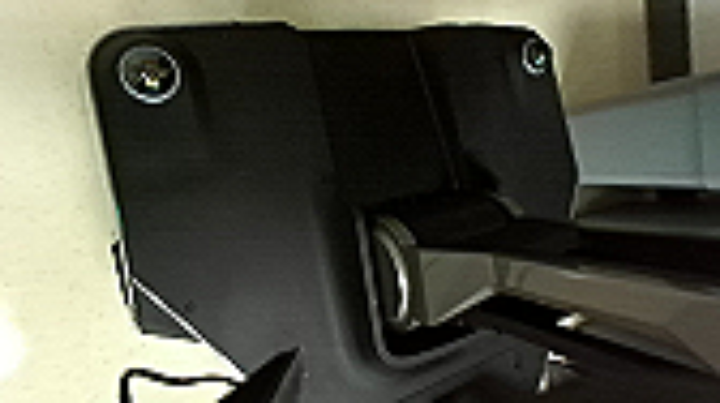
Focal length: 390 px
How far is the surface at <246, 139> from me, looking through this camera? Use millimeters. Looks like 413 mm.
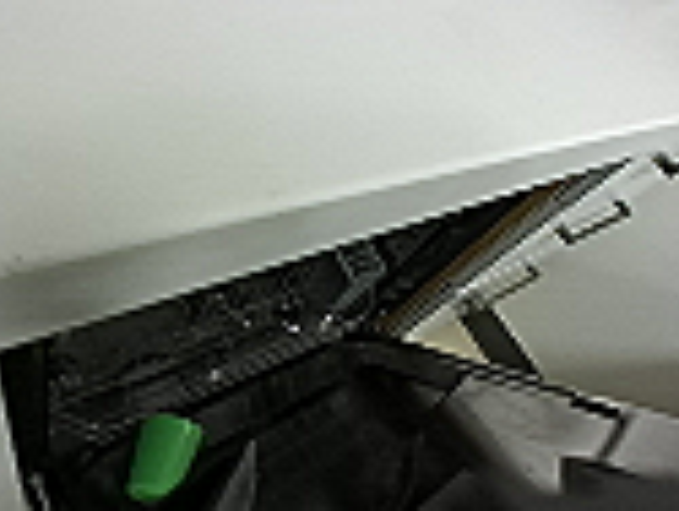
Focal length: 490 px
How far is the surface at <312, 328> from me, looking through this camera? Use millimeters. Looks like 916 mm.
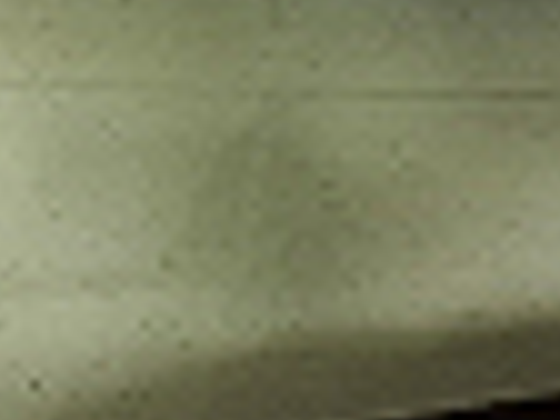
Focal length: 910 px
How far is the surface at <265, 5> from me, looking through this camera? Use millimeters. Looks like 811 mm.
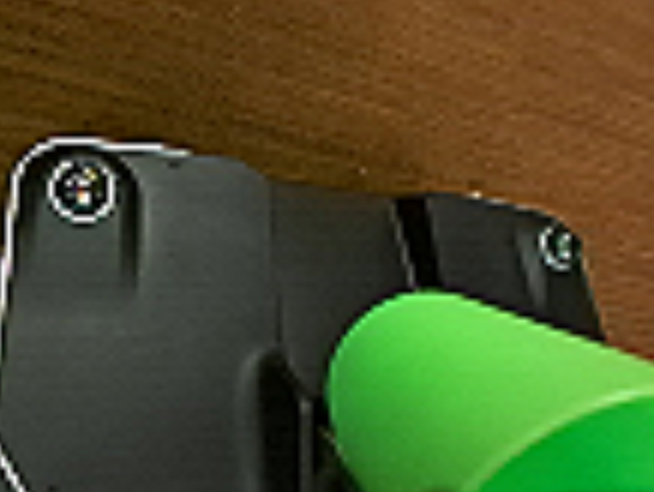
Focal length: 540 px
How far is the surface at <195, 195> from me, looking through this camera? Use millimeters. Looks like 487 mm.
